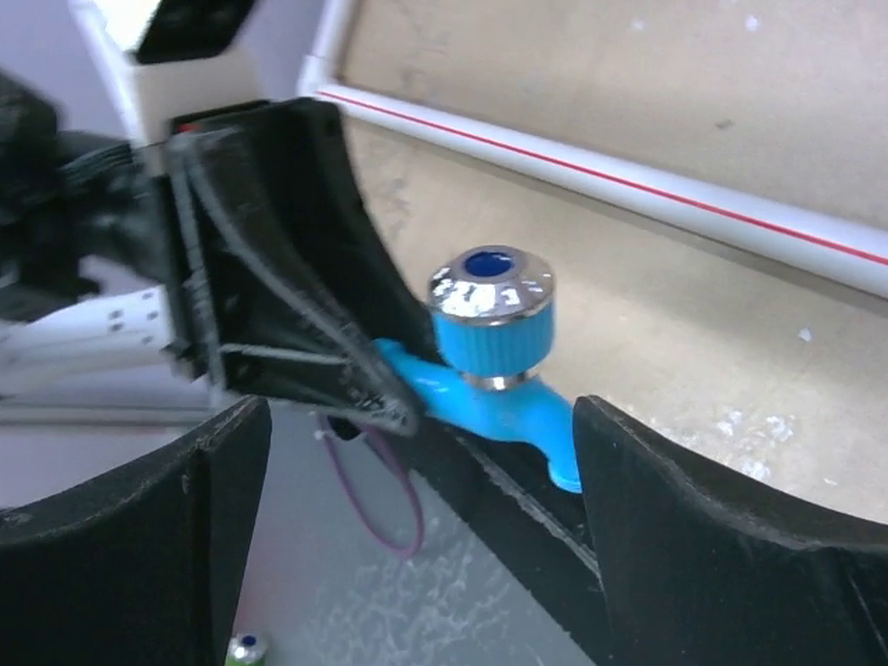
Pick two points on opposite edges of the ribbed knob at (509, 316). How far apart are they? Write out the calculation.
Actual size ≈ 3.5 cm
Edge pixels: (434, 316), (553, 316)
Size in pixels = 553 - 434 = 119 px
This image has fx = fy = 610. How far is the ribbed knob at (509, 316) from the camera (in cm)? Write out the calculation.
Depth = focal length · actual size / size in pixels = 610 · 3.5 / 119 = 17.9 cm
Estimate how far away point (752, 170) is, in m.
0.30
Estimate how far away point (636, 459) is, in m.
0.11
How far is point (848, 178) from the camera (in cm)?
27.2
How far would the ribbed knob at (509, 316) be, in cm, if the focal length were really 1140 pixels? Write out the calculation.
Depth = focal length · actual size / size in pixels = 1140 · 3.5 / 119 = 33.5 cm
